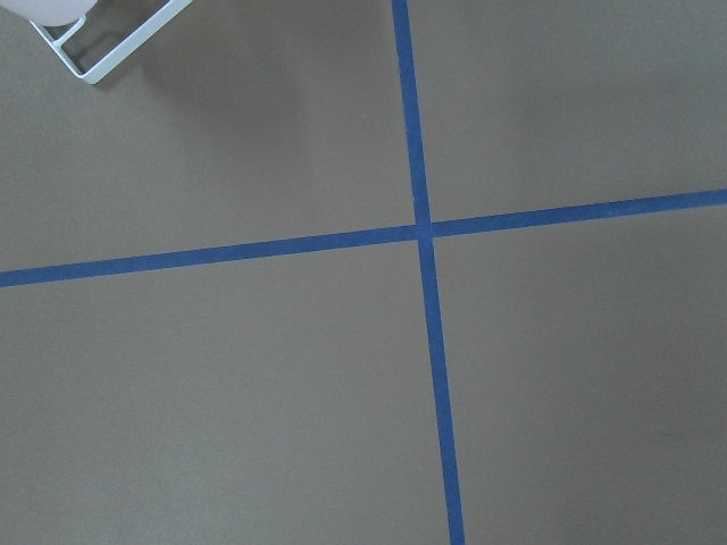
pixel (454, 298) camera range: 34.8 cm
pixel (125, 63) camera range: 34.3 cm
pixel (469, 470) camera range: 35.5 cm
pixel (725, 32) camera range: 33.4 cm
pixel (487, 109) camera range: 34.0 cm
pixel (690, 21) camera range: 33.4 cm
